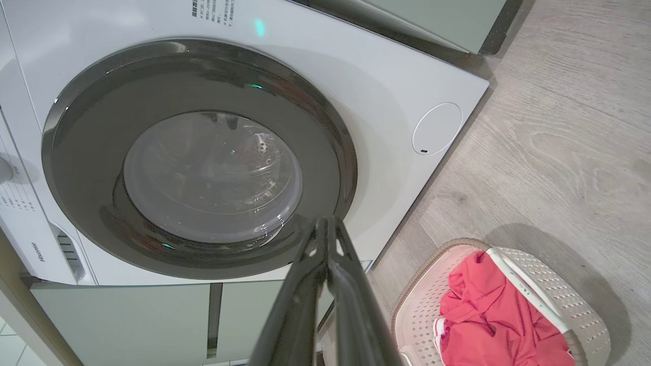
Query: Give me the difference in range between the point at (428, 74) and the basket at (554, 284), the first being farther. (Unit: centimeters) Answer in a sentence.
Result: The point at (428, 74) is more remote from the camera than the basket at (554, 284) by 12.0 cm.
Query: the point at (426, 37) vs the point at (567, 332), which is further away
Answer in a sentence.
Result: Between the point at (567, 332) and the point at (426, 37), the one that lies farther from the camera is the point at (426, 37).
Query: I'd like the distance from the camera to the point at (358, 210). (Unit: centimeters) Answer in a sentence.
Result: The z-distance from the camera to the point at (358, 210) is 60.9 cm.
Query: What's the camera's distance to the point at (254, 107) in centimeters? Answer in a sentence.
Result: Along the camera's viewing axis, the point at (254, 107) is 36.5 cm out.
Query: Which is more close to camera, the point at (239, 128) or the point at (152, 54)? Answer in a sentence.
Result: Between the point at (239, 128) and the point at (152, 54), the one closer to the camera is the point at (152, 54).
